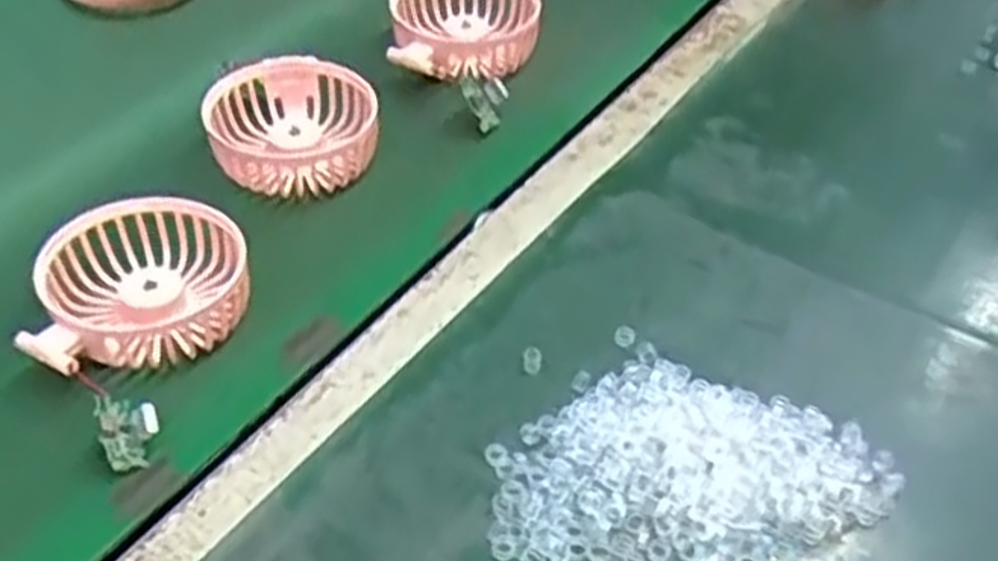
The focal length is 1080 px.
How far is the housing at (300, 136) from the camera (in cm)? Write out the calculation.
Endpoints: (202, 124), (379, 124)
Physical size ~ 9.6 cm
Size in the image = 379 - 202 = 177 px
Distance = focal length * physical size / size in the image = 1080 * 9.6 / 177 = 58.6 cm
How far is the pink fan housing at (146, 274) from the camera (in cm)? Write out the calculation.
Endpoints: (32, 282), (250, 282)
Physical size ~ 10.1 cm
Size in the image = 250 - 32 = 218 px
Distance = focal length * physical size / size in the image = 1080 * 10.1 / 218 = 50.0 cm
